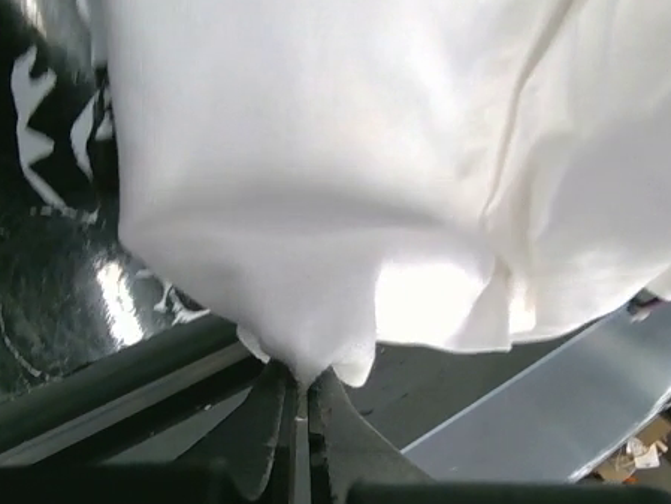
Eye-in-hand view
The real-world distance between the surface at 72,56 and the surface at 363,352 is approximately 9.9 centimeters.
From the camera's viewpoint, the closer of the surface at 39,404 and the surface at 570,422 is the surface at 39,404.
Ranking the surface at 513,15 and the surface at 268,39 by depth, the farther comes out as the surface at 513,15.
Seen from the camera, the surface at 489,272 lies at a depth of 21.5 centimeters.
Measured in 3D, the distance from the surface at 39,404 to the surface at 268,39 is 11.4 centimeters.
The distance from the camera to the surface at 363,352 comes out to 15.9 centimeters.
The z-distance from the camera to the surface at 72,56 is 11.3 centimeters.
